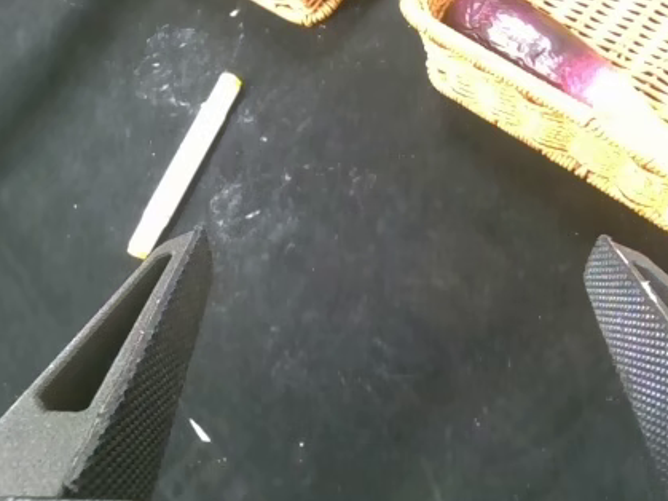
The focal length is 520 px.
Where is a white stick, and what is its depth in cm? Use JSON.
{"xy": [209, 120], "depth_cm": 39.4}
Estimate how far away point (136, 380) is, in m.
0.089
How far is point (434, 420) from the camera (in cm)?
28.9
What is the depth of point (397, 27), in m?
0.359
